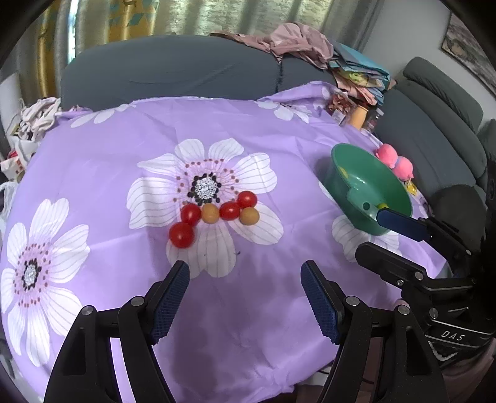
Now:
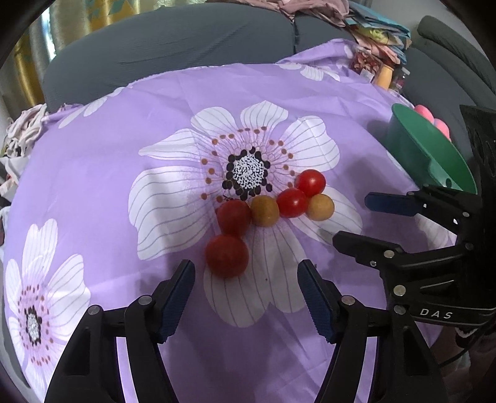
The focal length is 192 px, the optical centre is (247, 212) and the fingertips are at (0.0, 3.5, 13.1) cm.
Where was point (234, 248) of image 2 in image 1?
[187, 232]
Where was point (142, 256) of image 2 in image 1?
[131, 227]
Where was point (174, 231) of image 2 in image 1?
[153, 215]
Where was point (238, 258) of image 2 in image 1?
[189, 239]
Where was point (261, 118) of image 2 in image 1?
[223, 152]
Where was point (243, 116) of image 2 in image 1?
[211, 149]
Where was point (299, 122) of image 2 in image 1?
[249, 157]
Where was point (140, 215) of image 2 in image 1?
[134, 204]
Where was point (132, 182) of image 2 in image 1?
[131, 183]
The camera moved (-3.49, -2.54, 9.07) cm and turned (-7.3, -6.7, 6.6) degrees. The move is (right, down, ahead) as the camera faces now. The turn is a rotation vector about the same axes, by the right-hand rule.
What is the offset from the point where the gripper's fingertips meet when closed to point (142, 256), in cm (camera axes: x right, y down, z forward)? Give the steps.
In image 1: (131, 227)
Lens distortion: significant, but it mostly cancels in the depth
Corrected for the turn = (131, 227) rotated by (7.3, 6.7, -6.6) degrees = (161, 214)
Parallax in y = 214 - 256 = -42 px
Pixels from centre = 214 - 212 = 2 px
Depth = (focal length * move down - pixels from centre * move ahead) / parallax = (192 * (-2.54) - 2 * 9.07) / (-42) = (-487.68 - 18.14) / (-42) = -505.82 / (-42) = 12.0 cm
Right of the camera ~ -7.5 cm
Down from the camera ~ 3.1 cm
Offset = (right, down, depth) - fingertips = (-7.5, 3.1, 12.0) - (0.0, 3.5, 13.1) = (-7.5, -0.4, -1.1) cm
If I closed now, would that point be between the fingertips? no
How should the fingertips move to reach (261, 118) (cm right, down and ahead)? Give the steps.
In image 1: (223, 152)
Lens distortion: too large to triangulate
Depth ~ 20.3 cm
Right of the camera ~ 1.7 cm
Down from the camera ~ -10.9 cm
Offset = (right, down, depth) - fingertips = (1.7, -10.9, 20.3) - (0.0, 3.5, 13.1) = (1.7, -14.4, 7.2) cm
If I closed now, would that point be between the fingertips? no
